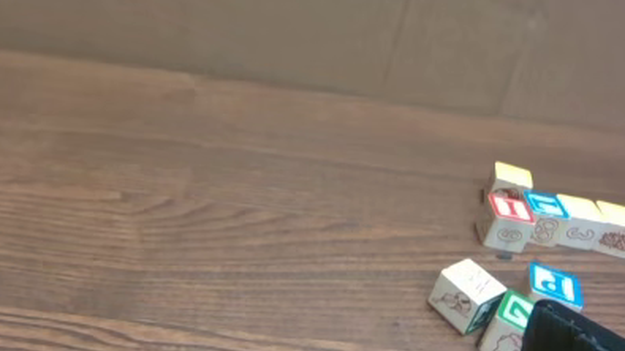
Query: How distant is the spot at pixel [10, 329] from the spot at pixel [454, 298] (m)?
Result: 0.262 m.
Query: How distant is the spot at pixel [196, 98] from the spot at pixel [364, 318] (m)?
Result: 0.312 m.
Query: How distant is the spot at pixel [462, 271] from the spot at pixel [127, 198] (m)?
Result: 0.241 m.
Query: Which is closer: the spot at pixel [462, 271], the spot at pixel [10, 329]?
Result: The spot at pixel [10, 329].
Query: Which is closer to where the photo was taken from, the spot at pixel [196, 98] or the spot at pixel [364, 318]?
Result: The spot at pixel [364, 318].
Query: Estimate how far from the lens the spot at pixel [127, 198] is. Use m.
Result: 0.379 m.
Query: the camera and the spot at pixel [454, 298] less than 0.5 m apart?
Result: Yes.
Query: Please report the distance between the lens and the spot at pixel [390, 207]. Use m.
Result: 0.438 m.
